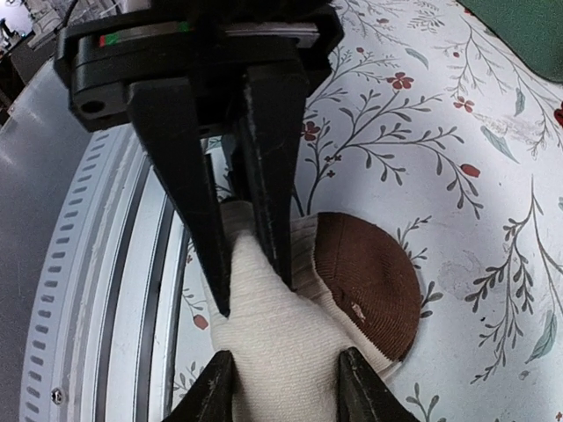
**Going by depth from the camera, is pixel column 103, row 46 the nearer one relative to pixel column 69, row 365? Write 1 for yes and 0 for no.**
1

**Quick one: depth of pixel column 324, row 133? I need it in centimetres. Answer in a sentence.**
I'd estimate 17.2 cm.

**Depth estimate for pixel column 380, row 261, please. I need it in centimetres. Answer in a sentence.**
The camera is 11.2 cm from pixel column 380, row 261.

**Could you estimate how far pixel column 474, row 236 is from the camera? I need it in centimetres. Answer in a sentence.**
The camera is 12.0 cm from pixel column 474, row 236.

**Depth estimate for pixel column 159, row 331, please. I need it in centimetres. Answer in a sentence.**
Pixel column 159, row 331 sits about 13.2 cm away.

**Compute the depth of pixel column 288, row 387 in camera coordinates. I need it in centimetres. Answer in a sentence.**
It's roughly 7.8 cm from the lens.

